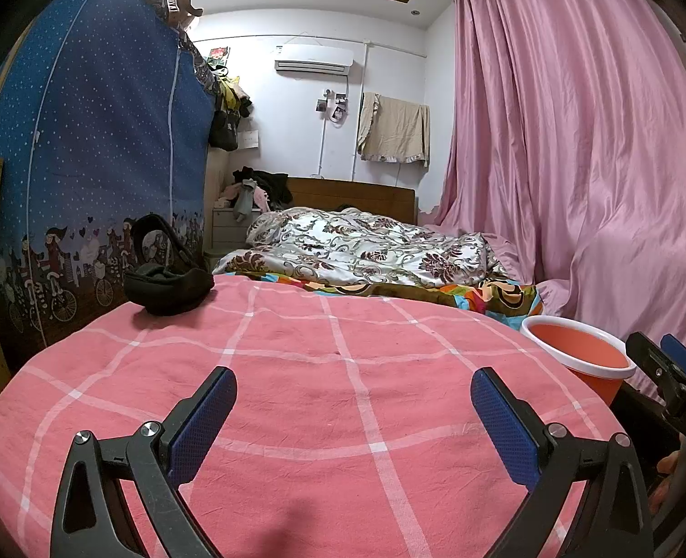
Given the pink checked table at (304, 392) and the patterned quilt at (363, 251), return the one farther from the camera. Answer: The patterned quilt
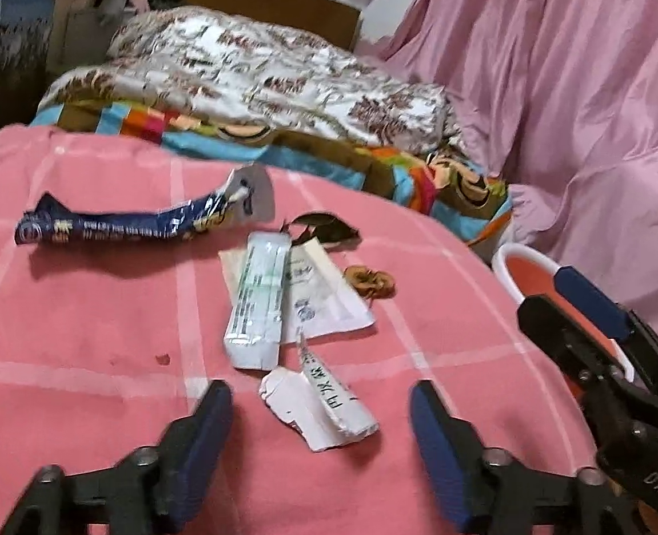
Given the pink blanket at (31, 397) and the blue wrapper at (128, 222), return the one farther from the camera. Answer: The blue wrapper
